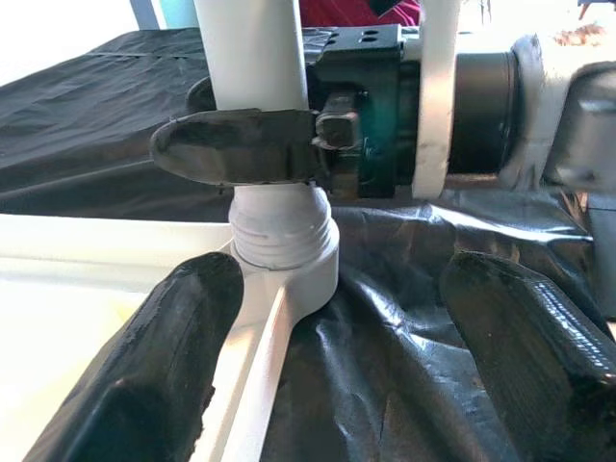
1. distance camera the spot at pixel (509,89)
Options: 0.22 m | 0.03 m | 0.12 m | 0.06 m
0.12 m
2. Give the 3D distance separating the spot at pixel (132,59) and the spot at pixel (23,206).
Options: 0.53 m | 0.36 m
0.36 m
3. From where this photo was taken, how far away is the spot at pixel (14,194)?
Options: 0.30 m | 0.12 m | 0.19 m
0.30 m
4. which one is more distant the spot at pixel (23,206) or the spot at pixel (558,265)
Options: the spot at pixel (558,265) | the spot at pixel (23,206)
the spot at pixel (23,206)
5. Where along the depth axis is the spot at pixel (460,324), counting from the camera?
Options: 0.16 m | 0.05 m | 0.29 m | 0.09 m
0.09 m
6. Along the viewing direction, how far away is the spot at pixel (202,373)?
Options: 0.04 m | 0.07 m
0.07 m
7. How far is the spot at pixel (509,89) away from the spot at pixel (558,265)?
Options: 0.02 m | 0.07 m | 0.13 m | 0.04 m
0.13 m
